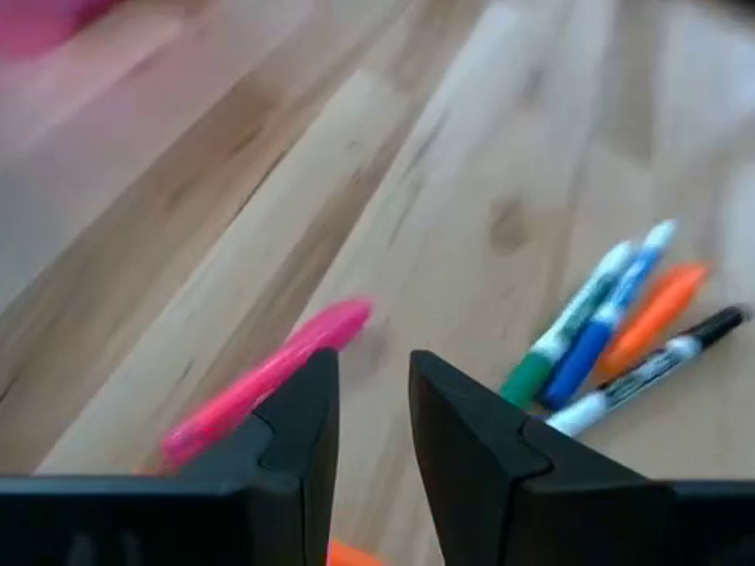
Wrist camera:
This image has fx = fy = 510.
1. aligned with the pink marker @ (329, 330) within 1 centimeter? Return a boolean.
false
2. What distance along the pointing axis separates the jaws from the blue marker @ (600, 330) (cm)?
9.8
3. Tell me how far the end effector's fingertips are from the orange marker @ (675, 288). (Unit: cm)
19.9
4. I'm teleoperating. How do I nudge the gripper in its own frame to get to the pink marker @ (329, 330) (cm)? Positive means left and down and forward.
1.3, 2.3, 7.3
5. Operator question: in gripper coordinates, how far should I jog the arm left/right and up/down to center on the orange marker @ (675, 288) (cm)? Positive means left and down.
-15.0, 2.6
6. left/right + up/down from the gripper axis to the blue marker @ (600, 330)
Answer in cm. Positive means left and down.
-10.1, 3.4
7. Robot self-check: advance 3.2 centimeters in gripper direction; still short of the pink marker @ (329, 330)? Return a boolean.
true
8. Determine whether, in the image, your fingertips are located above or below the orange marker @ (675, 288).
below
